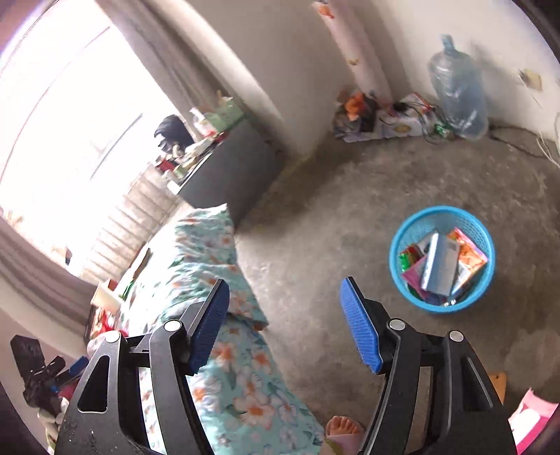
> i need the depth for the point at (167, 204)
Around 211.0 cm.
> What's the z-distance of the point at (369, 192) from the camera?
Around 81.1 cm.
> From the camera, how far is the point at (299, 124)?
Around 109.9 cm.
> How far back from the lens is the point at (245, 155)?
Around 109.2 cm.
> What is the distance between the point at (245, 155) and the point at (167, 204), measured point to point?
Around 151.2 cm.
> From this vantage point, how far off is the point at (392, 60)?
Around 77.9 cm.
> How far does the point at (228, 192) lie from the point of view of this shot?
Around 109.7 cm.
